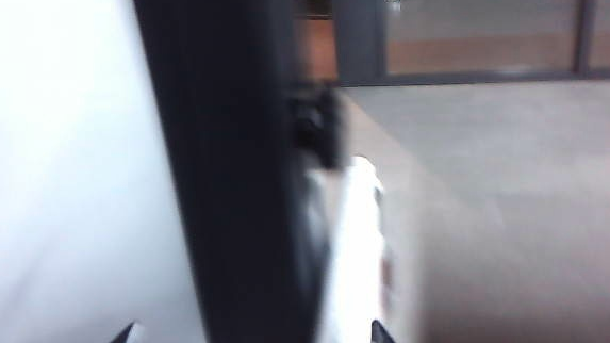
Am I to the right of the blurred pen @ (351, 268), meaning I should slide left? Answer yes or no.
no
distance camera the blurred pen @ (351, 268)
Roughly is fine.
6in
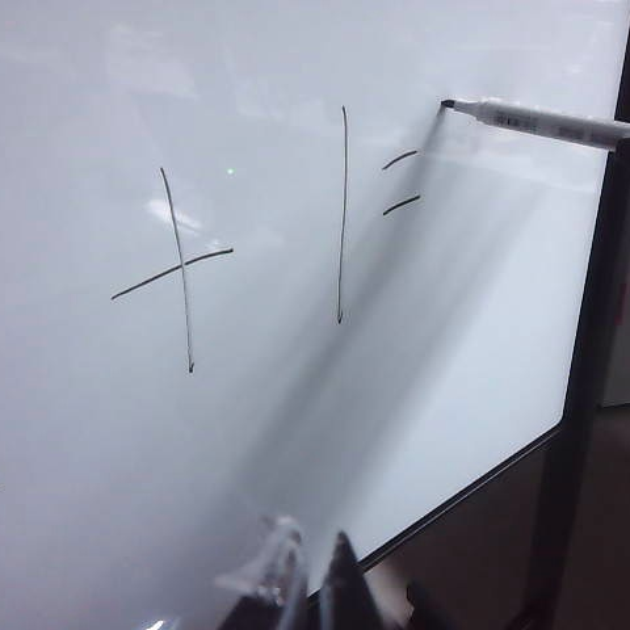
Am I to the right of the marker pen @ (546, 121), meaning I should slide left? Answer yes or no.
no
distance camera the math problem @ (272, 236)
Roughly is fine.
12in
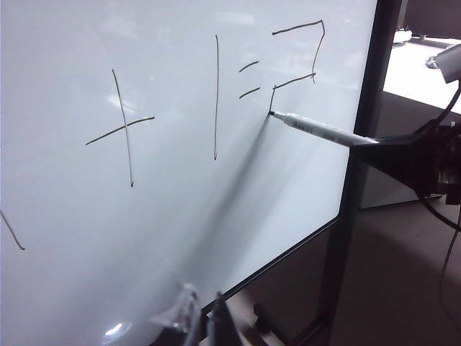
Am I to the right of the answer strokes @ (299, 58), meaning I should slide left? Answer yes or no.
no
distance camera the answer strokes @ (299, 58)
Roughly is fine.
15in
